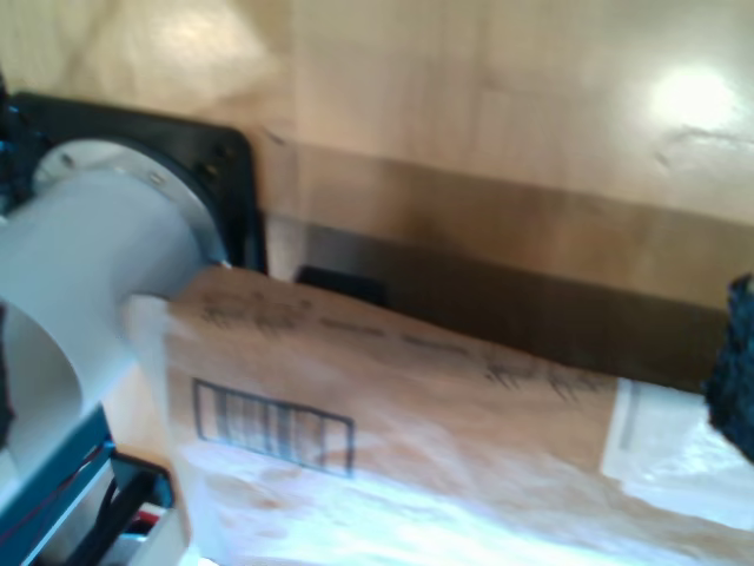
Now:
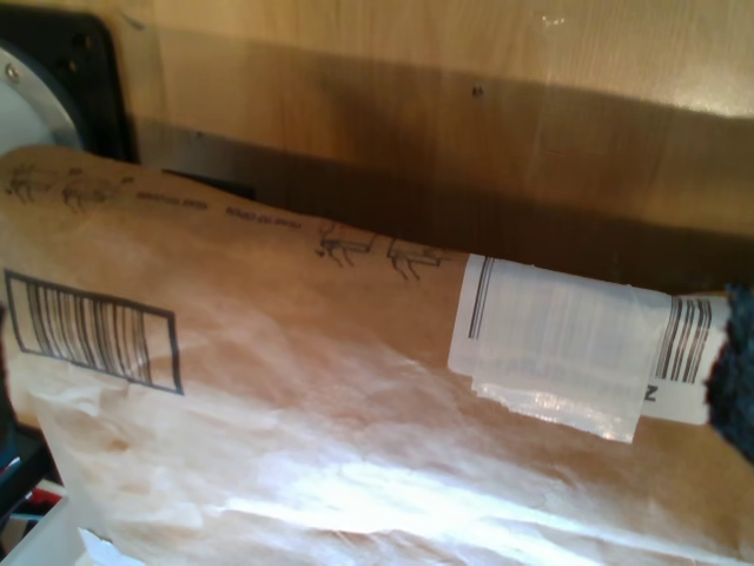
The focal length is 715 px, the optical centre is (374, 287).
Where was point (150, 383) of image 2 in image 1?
[321, 469]
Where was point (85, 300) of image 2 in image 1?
[270, 405]
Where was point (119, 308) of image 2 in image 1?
[302, 413]
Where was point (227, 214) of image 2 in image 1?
[403, 340]
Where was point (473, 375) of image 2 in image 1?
[622, 479]
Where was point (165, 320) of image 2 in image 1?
[344, 424]
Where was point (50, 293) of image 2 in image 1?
[236, 398]
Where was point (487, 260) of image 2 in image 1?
[634, 385]
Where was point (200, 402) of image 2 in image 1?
[365, 484]
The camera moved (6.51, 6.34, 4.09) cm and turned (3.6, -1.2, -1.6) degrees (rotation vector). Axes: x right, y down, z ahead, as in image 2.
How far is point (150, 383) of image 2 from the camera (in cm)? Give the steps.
In image 1: (321, 469)
Lens distortion: small
Corrected for the turn = (321, 469) rotated by (-3.6, 1.2, 1.6) degrees = (329, 516)
Shift in x = 329 - 150 = 179 px
Pixels from centre = 329 - 374 = -45 px
Depth = (focal length * move right - pixels from centre * move ahead) / shift = (715 * 6.51 - (-45) * 4.09) / 179 = (4654.65 - (-184.05)) / 179 = 4838.7 / 179 = 27.0 cm
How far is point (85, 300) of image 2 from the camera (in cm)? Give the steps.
In image 1: (270, 405)
Lens distortion: small
Corrected for the turn = (270, 405) rotated by (-3.6, 1.2, 1.6) degrees = (280, 448)
Shift in x = 280 - 85 = 195 px
Pixels from centre = 280 - 374 = -94 px
Depth = (focal length * move right - pixels from centre * move ahead) / shift = (715 * 6.51 - (-94) * 4.09) / 195 = (4654.65 - (-384.46)) / 195 = 5039.11 / 195 = 25.8 cm
